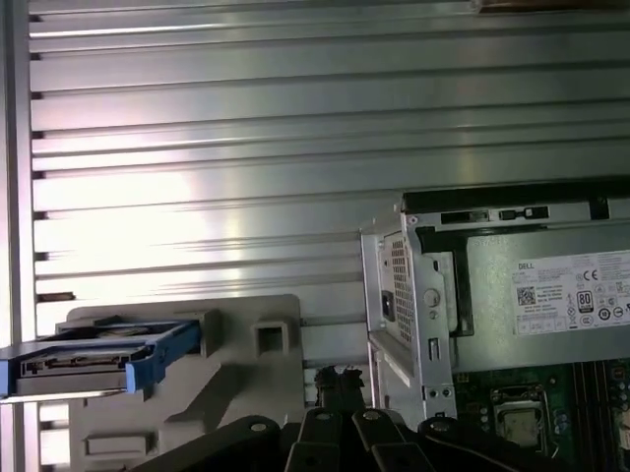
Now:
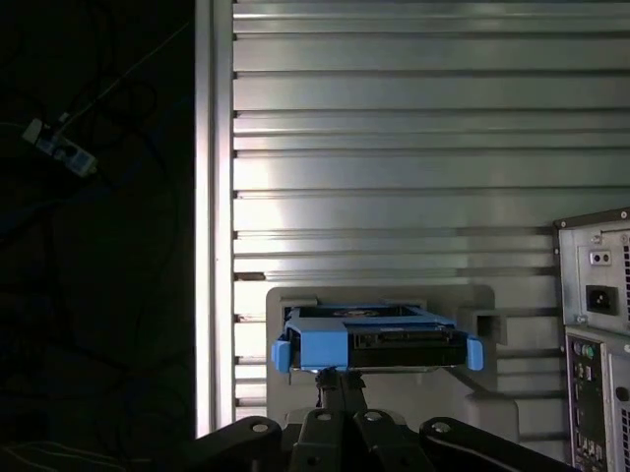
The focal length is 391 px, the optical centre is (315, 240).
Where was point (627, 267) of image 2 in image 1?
[394, 273]
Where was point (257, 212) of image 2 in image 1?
[58, 233]
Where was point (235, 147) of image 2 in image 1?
[35, 168]
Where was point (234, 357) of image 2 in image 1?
hidden
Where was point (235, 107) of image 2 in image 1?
[35, 128]
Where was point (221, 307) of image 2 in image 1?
[25, 330]
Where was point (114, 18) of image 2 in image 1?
hidden
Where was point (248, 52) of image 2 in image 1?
[47, 71]
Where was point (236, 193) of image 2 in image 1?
[43, 214]
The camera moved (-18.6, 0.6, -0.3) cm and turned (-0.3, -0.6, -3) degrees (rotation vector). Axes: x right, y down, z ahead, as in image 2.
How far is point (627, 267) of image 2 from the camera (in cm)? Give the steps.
In image 1: (394, 273)
Lens distortion: small
Corrected for the turn = (394, 273) rotated by (0.3, 0.6, 3) degrees = (396, 275)
Shift in x = 396 - 627 = -231 px
Pixels from centre = 396 - 315 = 81 px
Depth = (focal length * move right - pixels from centre * move ahead) / shift = (391 * (-18.6) - 81 * (-0.3)) / (-231) = (-7272.6 - (-24.3)) / (-231) = -7248.3 / (-231) = 31.4 cm
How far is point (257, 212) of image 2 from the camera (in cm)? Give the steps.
In image 1: (58, 233)
Lens distortion: small
Corrected for the turn = (58, 233) rotated by (0.3, 0.6, 3) degrees = (65, 218)
Shift in x = 65 - 257 = -192 px
Pixels from centre = 65 - 315 = -250 px
Depth = (focal length * move right - pixels from centre * move ahead) / shift = (391 * (-18.6) - (-250) * (-0.3)) / (-192) = (-7272.6 - 75) / (-192) = -7347.6 / (-192) = 38.3 cm
